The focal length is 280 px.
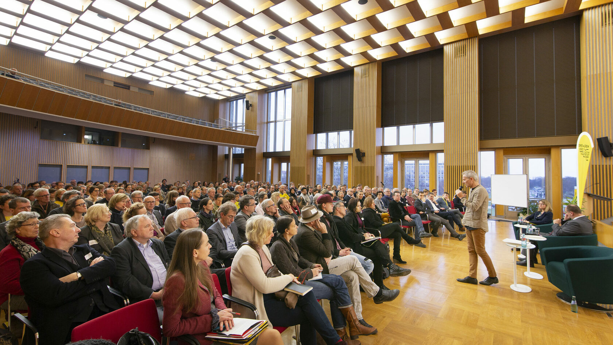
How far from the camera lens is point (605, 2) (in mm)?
7547

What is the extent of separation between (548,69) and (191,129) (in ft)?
44.6

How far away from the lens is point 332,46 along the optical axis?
10.5 m

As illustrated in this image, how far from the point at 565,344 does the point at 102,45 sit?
14.3m

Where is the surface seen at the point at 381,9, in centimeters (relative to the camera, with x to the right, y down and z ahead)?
(220, -476, 823)

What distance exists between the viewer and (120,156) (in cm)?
1331

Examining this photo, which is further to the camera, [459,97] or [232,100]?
[232,100]

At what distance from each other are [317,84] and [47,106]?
1027 cm

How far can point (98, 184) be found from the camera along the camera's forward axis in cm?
694

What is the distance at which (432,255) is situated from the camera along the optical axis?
5.29 meters

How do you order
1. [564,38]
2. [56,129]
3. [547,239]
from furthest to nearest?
1. [56,129]
2. [564,38]
3. [547,239]

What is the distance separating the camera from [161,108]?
15.2 metres

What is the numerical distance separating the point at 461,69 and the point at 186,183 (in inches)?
453

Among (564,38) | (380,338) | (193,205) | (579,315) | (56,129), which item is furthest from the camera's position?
(56,129)

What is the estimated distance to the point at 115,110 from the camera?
34.2 ft

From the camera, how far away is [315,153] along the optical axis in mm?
13805

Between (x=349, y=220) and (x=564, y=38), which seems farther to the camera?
(x=564, y=38)

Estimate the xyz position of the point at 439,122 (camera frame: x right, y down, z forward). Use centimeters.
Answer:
(496, -185, 1049)

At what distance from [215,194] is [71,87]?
1164cm

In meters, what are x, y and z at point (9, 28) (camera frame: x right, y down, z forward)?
(-10.00, -4.84, 9.48)

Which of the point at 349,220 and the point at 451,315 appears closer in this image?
the point at 451,315

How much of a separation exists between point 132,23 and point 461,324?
11.8 m

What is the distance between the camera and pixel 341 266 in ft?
9.50
